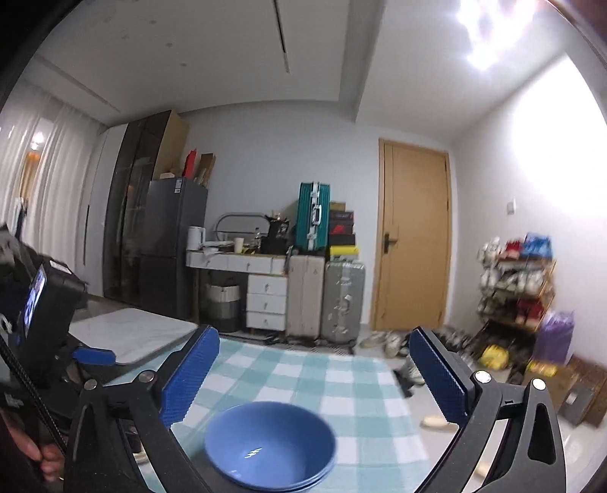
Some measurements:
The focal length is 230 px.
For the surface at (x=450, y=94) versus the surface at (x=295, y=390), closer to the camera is the surface at (x=295, y=390).
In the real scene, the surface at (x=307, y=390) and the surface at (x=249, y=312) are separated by 1.55m, point to point.
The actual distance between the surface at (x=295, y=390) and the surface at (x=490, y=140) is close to 2.61m.
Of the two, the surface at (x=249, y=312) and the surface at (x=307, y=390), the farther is the surface at (x=249, y=312).
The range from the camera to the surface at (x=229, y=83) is 1.85m.
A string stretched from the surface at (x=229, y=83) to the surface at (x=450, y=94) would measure 2.27m.
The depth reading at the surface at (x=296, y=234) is 2.01m.
